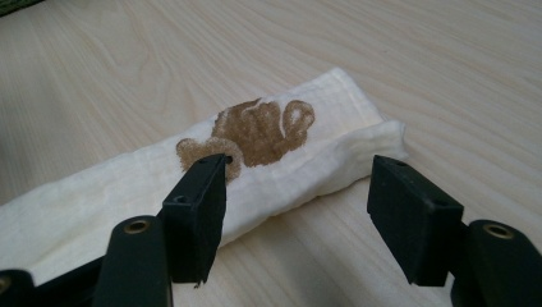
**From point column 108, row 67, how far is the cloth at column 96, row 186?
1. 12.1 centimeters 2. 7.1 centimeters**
1

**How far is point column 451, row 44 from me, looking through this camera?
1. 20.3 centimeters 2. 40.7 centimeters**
1

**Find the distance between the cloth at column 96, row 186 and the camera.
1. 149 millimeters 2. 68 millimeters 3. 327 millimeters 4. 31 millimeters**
1

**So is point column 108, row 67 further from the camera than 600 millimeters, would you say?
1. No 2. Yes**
1

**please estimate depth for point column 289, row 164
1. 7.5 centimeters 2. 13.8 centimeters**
2

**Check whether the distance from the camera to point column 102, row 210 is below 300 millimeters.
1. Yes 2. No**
1

